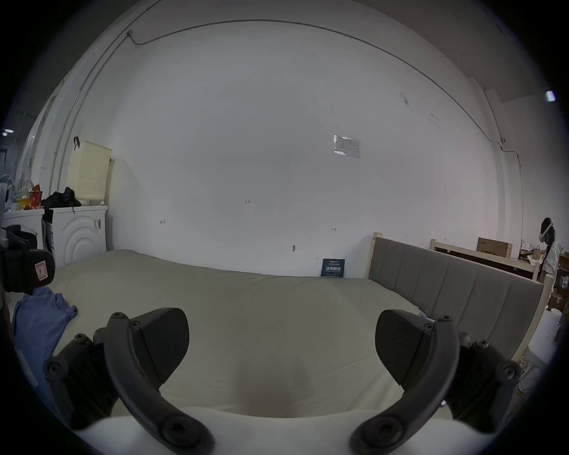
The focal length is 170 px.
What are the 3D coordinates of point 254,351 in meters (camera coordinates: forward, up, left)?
(0.396, -0.356, 0.087)

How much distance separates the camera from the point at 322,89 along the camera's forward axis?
1.040 m

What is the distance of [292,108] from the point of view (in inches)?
41.08

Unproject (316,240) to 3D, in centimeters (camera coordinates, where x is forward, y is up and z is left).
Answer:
(114.5, -9.0, -21.8)

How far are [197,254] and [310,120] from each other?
126.2 centimetres

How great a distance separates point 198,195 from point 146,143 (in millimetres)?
705

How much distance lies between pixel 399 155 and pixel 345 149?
21.40 inches

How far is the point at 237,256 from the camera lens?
43.15 inches

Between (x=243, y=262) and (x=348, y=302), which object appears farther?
(x=243, y=262)

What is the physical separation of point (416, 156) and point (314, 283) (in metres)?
1.487

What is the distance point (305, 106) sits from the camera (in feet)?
3.443

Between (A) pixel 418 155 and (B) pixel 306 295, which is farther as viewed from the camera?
(A) pixel 418 155

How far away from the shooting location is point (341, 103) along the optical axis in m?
1.067

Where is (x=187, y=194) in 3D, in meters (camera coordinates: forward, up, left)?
(1.031, 0.230, 0.675)

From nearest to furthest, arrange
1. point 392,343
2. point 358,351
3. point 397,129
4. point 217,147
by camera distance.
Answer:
point 392,343 → point 358,351 → point 217,147 → point 397,129

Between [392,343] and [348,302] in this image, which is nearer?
[392,343]

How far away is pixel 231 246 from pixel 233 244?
0.88 inches

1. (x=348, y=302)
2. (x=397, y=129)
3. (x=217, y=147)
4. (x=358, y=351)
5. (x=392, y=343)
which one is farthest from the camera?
(x=397, y=129)

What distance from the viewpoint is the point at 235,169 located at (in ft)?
3.453

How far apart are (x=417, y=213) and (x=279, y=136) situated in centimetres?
134.7

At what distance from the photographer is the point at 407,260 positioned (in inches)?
29.30

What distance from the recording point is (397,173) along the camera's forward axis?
1.170 metres

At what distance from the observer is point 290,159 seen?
1.083 metres
